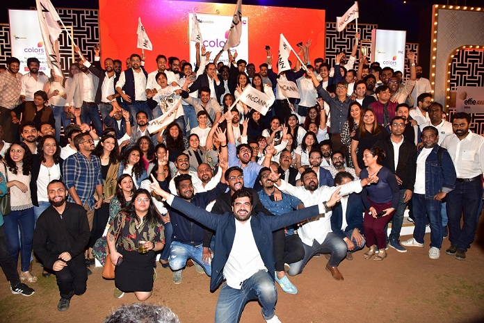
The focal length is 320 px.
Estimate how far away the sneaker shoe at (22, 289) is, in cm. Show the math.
Opposite edges: (10, 287), (35, 291)
Physical span parallel to the image plane ≈ 25.8 cm
Apparent span = √((35 - 10)² + (291 - 287)²) = 25 px
Depth = focal length · physical span / apparent span = 320 · 25.8 / 25 = 330.2 cm
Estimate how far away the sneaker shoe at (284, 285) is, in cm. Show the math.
Opposite edges: (275, 273), (292, 294)
Physical span parallel to the image plane ≈ 27.2 cm
Apparent span = √((292 - 275)² + (294 - 273)²) = 27 px
Depth = focal length · physical span / apparent span = 320 · 27.2 / 27 = 322.4 cm
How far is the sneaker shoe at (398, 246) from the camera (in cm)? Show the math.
Opposite edges: (388, 241), (407, 250)
Physical span parallel to the image plane ≈ 26.7 cm
Apparent span = √((407 - 388)² + (250 - 241)²) = 21 px
Depth = focal length · physical span / apparent span = 320 · 26.7 / 21 = 406.9 cm
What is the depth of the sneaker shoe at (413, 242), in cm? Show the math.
Opposite edges: (400, 243), (423, 243)
Physical span parallel to the image plane ≈ 31.9 cm
Apparent span = 423 - 400 = 23 px
Depth = focal length · physical span / apparent span = 320 · 31.9 / 23 = 443.8 cm
